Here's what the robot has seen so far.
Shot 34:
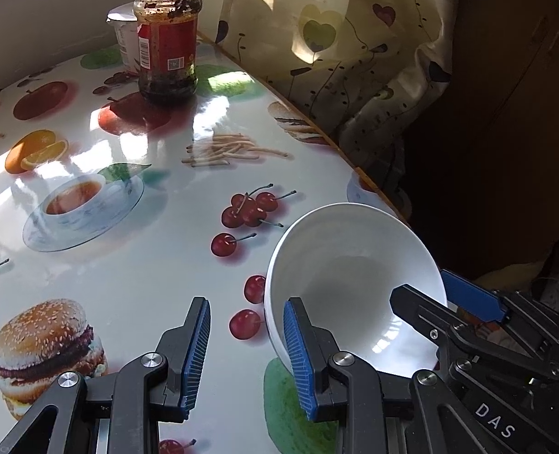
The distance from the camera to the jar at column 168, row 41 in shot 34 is 200 mm.
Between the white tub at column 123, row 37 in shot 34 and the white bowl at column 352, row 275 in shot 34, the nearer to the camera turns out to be the white bowl.
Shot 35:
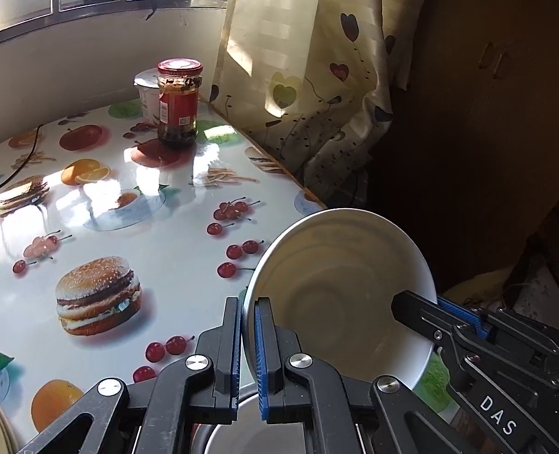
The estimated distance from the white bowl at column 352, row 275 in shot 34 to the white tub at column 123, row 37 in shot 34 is 340 mm.
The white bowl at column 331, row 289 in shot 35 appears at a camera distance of 173 mm.
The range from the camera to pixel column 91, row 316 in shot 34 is 144 mm.
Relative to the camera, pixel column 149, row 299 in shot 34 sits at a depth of 161 mm.
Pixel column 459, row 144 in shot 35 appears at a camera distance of 736 mm.
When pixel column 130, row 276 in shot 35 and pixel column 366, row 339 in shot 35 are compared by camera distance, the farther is pixel column 130, row 276 in shot 35.
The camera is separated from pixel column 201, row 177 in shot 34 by 220 mm.
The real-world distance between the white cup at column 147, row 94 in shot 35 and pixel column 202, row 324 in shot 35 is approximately 372 mm.
